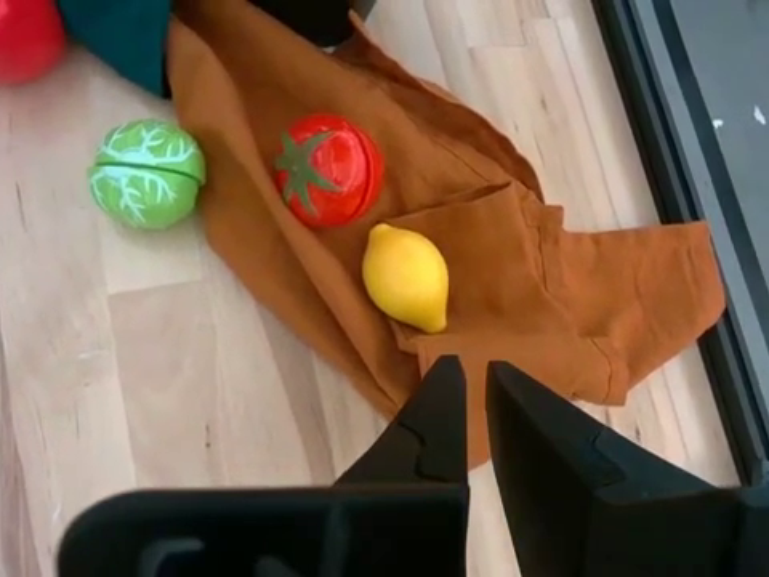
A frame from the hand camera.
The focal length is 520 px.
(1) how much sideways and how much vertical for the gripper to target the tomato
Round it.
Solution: Left 5 cm, up 2 cm.
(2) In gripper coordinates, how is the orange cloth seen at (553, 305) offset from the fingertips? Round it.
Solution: Right 6 cm, down 6 cm, forward 18 cm.
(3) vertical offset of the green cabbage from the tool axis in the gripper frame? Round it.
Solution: Up 2 cm.
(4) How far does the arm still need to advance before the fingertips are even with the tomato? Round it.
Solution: 15 cm.
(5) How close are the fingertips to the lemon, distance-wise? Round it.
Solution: 15 cm.
